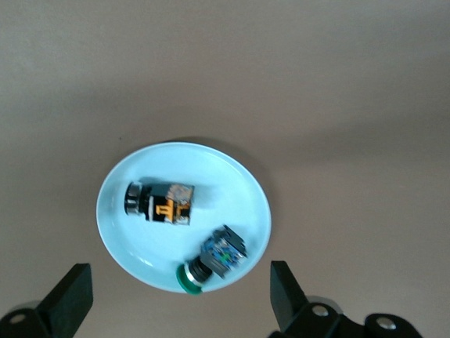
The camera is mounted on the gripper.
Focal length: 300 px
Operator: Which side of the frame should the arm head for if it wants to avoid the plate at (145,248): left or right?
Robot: Right
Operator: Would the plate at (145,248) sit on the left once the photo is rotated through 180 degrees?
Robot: No
